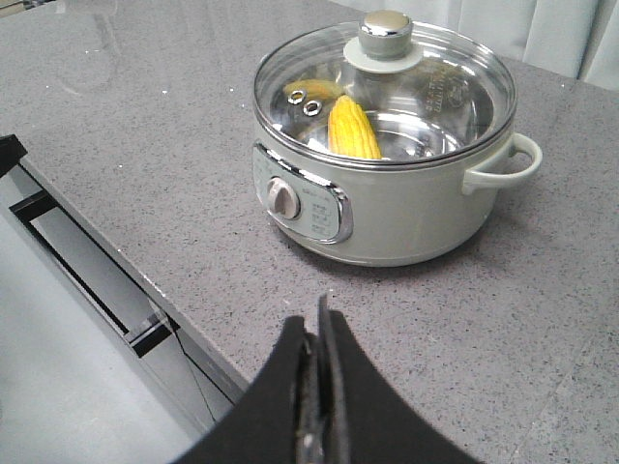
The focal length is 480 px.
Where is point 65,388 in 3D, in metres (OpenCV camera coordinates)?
(-0.610, 0.423, 1.214)

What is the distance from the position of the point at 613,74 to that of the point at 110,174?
26.80 inches

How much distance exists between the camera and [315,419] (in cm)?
9.9

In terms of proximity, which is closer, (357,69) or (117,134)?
(357,69)

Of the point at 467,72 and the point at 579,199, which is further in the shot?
the point at 579,199

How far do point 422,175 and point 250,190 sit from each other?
24.5cm

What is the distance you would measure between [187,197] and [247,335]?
0.665 feet

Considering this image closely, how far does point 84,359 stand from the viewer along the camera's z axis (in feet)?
4.17

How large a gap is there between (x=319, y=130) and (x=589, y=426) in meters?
0.34

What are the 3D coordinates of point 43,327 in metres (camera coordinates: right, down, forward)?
(-0.738, 0.298, 1.346)

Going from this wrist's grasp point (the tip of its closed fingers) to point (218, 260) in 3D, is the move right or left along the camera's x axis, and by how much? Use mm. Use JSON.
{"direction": "left", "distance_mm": 92}

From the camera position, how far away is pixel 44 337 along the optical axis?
132.0 cm

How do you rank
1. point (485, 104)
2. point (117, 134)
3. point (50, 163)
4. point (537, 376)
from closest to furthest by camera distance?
point (537, 376), point (485, 104), point (50, 163), point (117, 134)

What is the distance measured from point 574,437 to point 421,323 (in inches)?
5.29

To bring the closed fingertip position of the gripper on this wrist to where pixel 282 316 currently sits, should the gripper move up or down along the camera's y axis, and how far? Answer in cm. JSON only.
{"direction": "down", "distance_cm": 5.4}

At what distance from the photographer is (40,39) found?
0.88m

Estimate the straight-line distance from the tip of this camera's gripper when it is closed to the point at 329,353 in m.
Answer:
0.02

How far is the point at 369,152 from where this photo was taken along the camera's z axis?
44.6cm

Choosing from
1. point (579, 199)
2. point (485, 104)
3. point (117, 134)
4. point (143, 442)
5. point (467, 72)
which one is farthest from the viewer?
point (143, 442)

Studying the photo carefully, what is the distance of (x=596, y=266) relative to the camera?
1.488ft

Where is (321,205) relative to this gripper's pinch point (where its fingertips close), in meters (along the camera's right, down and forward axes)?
(0.009, -0.045, 0.273)

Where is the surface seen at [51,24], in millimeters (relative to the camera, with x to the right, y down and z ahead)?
(-489, -376, 921)

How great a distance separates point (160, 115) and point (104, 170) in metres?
0.13

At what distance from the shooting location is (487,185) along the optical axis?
14.52 inches

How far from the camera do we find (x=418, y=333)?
40.9 cm

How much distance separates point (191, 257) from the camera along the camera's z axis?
48.4 cm
